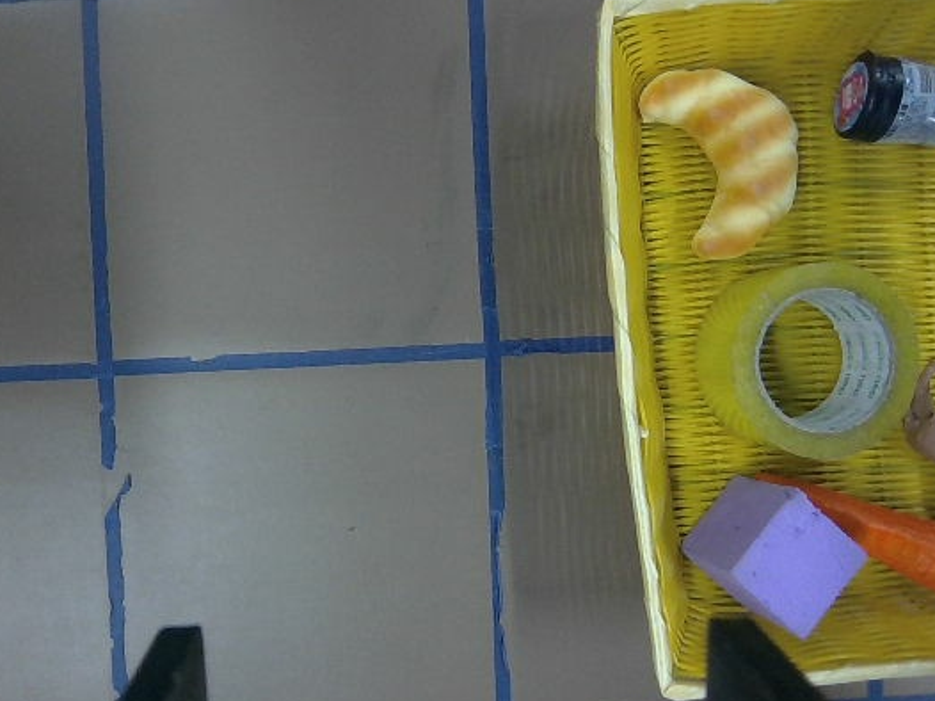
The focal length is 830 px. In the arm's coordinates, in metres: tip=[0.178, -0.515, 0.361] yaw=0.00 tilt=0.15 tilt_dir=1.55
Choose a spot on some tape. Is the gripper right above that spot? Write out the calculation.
Tape: at (866, 404)
Spot straight below the gripper: (412, 460)
Error right in the picture ≈ 0.260 m
Error up in the picture ≈ 0.031 m
Picture right, in the arm's axes = (cos(yaw), sin(yaw)) = (cos(0.00), sin(0.00)) = (1.000, 0.000)
Picture up, in the arm's axes = (-sin(yaw), cos(yaw)) = (0.000, 1.000)
Move = error right × picture right + error up × picture up = 0.260 × (1.000, 0.000) + 0.031 × (0.000, 1.000) = (0.260, 0.031) m
Target = tip + move = (0.178, -0.515) + (0.260, 0.031) = (0.438, -0.484) m
Distance to move = √(0.260² + 0.031²) = 0.262 m
Lined up (within 0.02 m)? 0.262 ≥ 0.02, so no
